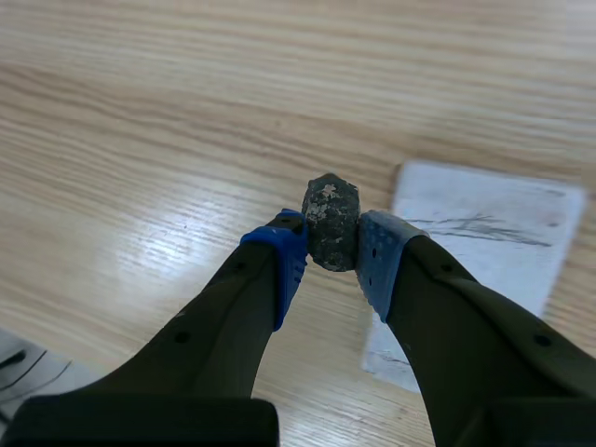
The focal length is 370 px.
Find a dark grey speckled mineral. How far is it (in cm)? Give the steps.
Position in the image: (331, 220)
Edges: (331, 173), (331, 270)
Span in the image = 270 − 173 = 97 px
Real span ≈ 3.8 cm
Distance = focal length × real span ÷ span in the image = 370 × 3.8 ÷ 97 = 14.5 cm
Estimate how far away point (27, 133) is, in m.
0.22
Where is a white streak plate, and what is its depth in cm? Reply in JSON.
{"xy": [476, 250], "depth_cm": 13.6}
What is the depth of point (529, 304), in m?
0.14
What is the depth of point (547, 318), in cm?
14.7
